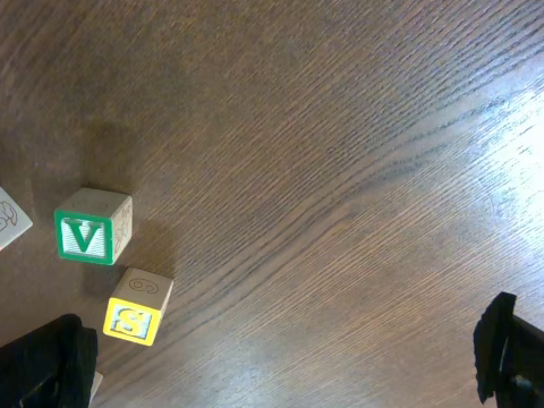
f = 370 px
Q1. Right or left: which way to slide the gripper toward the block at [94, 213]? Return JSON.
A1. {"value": "left"}

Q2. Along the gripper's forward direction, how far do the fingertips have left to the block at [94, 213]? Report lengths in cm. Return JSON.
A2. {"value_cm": 9.8}

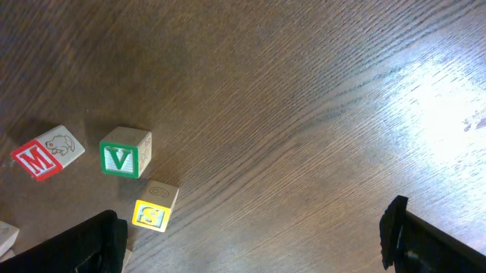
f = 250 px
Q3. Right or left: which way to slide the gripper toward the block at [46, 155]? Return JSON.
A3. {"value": "left"}

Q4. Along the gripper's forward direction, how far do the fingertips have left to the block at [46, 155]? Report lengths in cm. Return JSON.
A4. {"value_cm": 9.6}

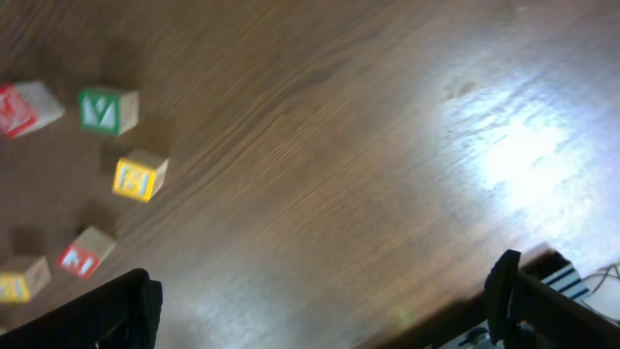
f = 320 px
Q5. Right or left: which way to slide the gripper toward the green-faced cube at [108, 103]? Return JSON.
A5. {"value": "left"}

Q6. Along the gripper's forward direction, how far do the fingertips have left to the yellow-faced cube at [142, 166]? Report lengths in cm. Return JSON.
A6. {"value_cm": 16.7}

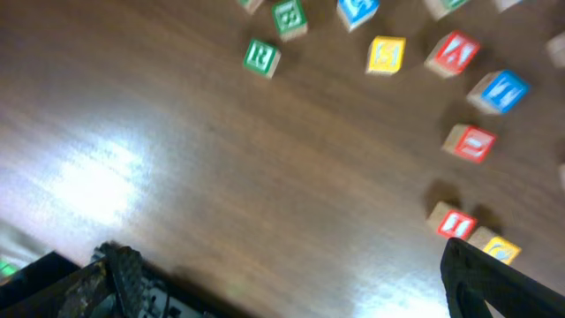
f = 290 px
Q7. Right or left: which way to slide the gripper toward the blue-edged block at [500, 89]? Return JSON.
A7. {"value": "right"}

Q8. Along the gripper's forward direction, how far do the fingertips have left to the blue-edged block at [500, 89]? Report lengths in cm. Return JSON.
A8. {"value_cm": 21.1}

